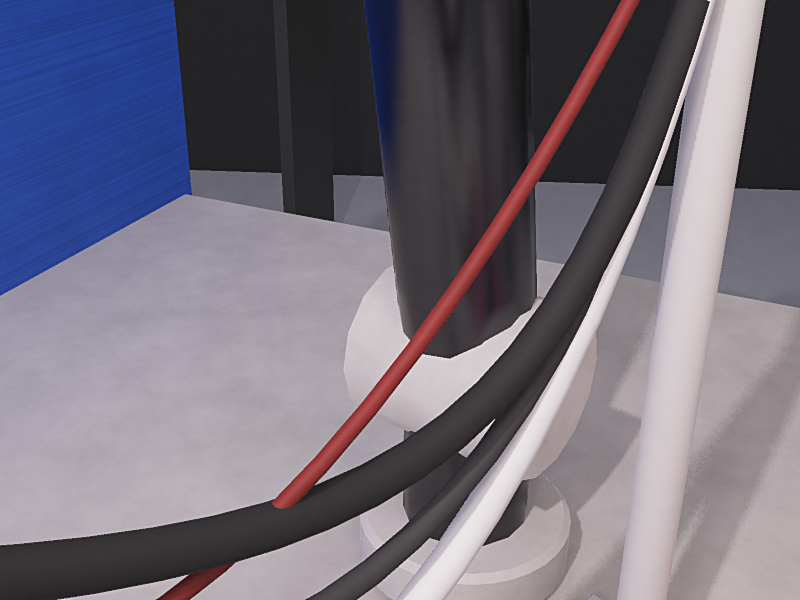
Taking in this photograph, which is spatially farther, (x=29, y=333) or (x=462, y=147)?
(x=29, y=333)

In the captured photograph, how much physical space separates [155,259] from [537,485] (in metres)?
0.517

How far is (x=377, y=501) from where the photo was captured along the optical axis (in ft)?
0.913

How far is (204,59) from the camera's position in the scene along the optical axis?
3.356m

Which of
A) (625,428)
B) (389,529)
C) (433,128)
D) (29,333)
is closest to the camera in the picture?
(433,128)

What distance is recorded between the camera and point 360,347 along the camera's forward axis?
0.536 m

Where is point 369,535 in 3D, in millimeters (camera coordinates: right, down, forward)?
(-17, 134, 574)

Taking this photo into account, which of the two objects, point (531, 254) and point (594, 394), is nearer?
point (531, 254)

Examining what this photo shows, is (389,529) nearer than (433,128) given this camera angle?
No

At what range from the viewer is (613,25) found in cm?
29.2

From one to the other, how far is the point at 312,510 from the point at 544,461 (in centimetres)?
29.6

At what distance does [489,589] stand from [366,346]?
14.8cm

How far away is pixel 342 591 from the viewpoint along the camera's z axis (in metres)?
0.287

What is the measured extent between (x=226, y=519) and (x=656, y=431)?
214 mm

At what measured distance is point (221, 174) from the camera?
3.500 meters

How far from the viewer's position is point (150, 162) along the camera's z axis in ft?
3.527

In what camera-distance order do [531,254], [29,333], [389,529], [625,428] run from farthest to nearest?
[29,333] → [625,428] → [389,529] → [531,254]

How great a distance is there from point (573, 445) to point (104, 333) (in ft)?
1.330

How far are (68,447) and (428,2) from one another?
1.463 ft

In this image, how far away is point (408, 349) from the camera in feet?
0.902

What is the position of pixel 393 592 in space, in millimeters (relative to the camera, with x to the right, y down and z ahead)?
(-4, 164, 564)

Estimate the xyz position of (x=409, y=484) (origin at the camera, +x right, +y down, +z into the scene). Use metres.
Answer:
(0.003, 0.053, 0.286)

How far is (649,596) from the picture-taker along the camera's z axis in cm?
44.0
